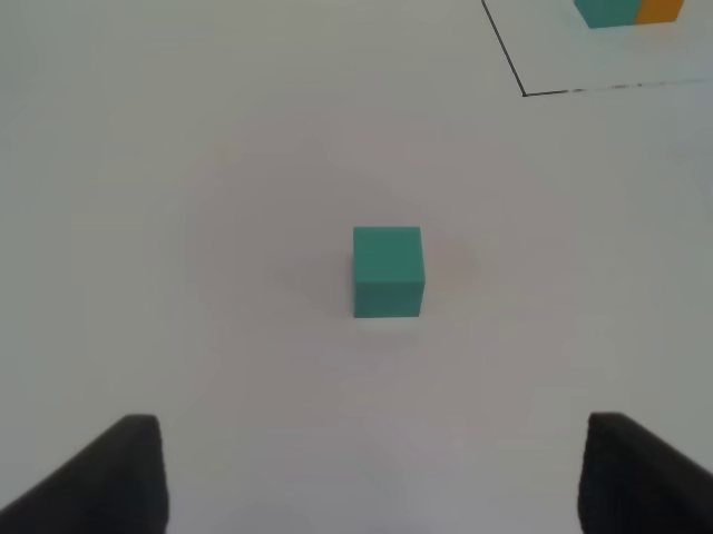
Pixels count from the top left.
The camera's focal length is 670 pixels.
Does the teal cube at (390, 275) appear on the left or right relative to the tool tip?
right

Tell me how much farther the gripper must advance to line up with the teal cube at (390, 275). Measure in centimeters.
approximately 22.6cm

